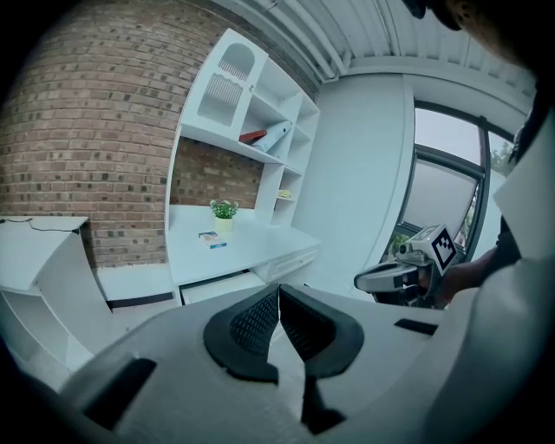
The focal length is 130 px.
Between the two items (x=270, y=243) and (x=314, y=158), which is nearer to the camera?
(x=270, y=243)

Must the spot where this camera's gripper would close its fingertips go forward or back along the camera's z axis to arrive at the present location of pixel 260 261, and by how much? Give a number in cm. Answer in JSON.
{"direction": "forward", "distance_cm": 44.4}

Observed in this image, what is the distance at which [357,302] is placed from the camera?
0.061 metres

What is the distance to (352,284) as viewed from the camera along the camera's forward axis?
1.115 m

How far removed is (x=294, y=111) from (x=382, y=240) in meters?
1.302

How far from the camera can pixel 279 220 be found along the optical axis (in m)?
1.296

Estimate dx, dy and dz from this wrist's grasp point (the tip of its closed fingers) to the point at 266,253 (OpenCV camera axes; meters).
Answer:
(-0.060, 0.117, 0.526)

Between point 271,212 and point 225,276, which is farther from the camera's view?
point 271,212

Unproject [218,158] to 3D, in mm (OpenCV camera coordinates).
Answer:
(-437, -453, 874)

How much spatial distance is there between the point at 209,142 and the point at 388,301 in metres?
1.065

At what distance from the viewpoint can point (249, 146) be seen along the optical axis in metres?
0.707

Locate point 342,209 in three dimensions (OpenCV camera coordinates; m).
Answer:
(0.632, -0.095, 1.184)

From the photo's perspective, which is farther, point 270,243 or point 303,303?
point 270,243

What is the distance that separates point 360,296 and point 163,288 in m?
1.778

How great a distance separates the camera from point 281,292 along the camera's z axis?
0.095 metres

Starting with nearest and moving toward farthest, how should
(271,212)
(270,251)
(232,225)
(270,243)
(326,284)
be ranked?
(270,251)
(270,243)
(232,225)
(271,212)
(326,284)

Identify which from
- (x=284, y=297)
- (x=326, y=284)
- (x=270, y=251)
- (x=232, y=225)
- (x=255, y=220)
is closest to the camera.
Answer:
(x=284, y=297)

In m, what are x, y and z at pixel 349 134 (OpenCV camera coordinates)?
(0.729, -0.860, 1.101)

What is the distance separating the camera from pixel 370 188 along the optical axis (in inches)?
40.11

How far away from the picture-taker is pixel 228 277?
0.564m

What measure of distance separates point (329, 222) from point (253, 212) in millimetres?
750

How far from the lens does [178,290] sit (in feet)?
1.098

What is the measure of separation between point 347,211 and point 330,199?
199mm

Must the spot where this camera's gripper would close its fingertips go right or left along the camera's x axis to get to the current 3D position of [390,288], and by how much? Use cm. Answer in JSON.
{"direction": "right", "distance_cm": 16.8}

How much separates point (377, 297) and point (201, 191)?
1.076m

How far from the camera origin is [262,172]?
1198 mm

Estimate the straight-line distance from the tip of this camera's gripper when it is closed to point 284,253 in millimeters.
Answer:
589
